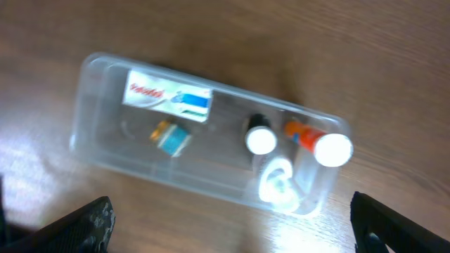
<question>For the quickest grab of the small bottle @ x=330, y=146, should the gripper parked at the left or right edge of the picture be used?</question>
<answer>Right</answer>
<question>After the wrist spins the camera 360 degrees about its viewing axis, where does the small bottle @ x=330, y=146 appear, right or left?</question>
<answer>Right</answer>
